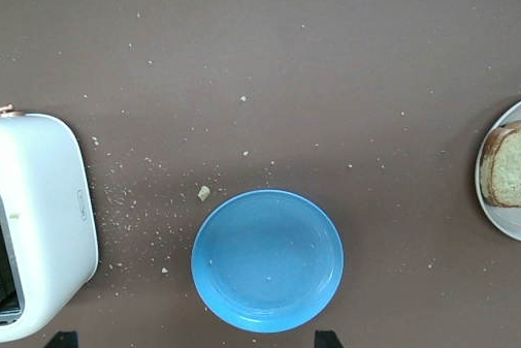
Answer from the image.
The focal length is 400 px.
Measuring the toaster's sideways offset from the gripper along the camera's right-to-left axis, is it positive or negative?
Positive.

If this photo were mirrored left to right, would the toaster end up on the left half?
No.

